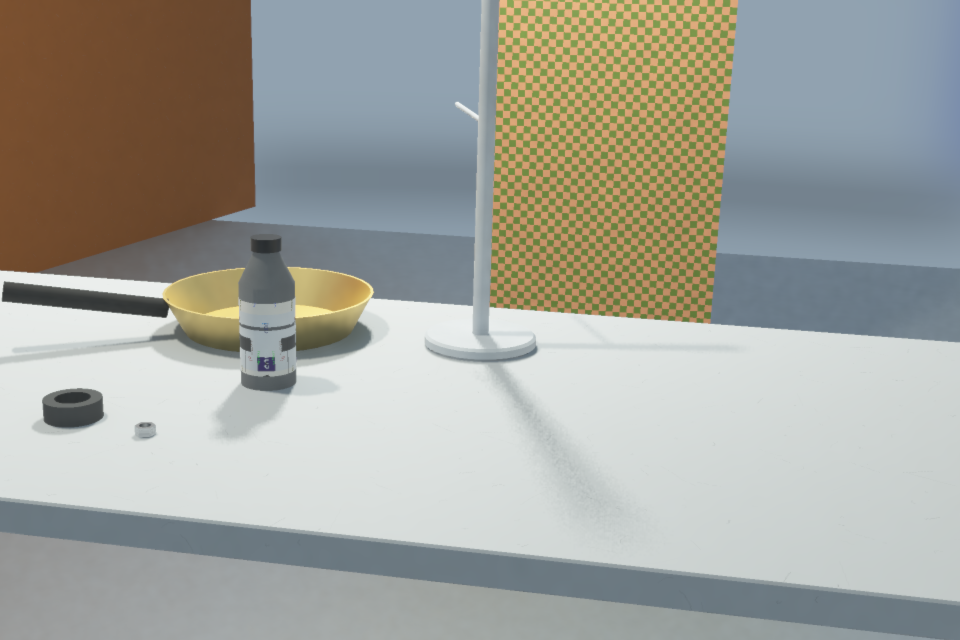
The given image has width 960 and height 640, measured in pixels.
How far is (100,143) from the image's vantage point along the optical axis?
16.670ft

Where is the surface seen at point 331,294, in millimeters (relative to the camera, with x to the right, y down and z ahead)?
(-183, -31, 1440)

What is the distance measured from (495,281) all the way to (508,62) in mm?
588

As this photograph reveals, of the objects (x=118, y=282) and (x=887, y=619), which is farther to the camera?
(x=118, y=282)

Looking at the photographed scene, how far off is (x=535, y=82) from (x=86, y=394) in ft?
7.02

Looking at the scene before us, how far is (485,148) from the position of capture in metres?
1.26

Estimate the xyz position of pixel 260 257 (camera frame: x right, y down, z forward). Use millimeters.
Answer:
(-213, -61, 1134)

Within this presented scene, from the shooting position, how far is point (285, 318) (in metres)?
1.15

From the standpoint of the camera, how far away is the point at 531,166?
3104mm

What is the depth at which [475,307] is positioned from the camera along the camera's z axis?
1.31 m

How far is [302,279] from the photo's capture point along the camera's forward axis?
1.46 m

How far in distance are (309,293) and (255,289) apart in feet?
1.06

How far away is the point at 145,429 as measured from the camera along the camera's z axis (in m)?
1.03

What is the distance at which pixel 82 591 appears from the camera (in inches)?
91.78

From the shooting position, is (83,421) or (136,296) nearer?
(83,421)

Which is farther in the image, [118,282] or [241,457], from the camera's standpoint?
[118,282]

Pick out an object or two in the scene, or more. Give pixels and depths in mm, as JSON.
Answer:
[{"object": "bottle", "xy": [267, 318], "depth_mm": 1137}, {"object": "pan", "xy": [221, 302], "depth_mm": 1426}]

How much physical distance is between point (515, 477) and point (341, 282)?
53.7cm
